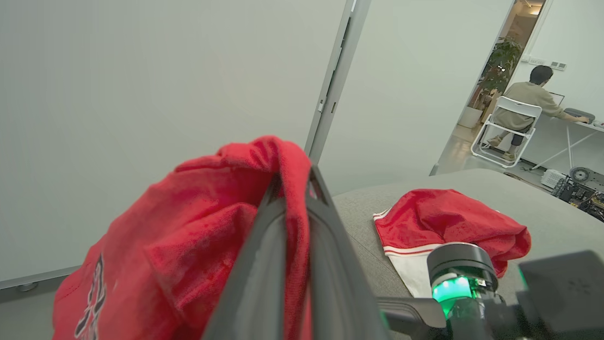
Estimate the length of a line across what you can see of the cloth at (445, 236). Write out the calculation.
Actual size: about 20.8 cm
Edge pixels: (385, 253), (511, 219)
Size in pixels = sqrt((511 - 385)^2 + (253 - 219)^2) = 131 px
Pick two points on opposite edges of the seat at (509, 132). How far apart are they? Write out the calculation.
Actual size: about 52.1 cm
Edge pixels: (486, 120), (528, 142)
Size in pixels = sqrt((528 - 486)^2 + (142 - 120)^2) = 47 px
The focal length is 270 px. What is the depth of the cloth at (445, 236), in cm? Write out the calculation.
Depth = focal length * actual size / size in pixels = 270 * 20.8 / 131 = 42.9 cm
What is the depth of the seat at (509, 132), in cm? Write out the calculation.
Depth = focal length * actual size / size in pixels = 270 * 52.1 / 47 = 299.3 cm
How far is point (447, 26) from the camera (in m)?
0.979
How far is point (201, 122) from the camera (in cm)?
59.3
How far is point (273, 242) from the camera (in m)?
0.069
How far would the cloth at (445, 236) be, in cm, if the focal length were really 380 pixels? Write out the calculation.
Depth = focal length * actual size / size in pixels = 380 * 20.8 / 131 = 60.3 cm
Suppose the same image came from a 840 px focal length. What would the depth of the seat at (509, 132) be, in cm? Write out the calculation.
Depth = focal length * actual size / size in pixels = 840 * 52.1 / 47 = 931.1 cm
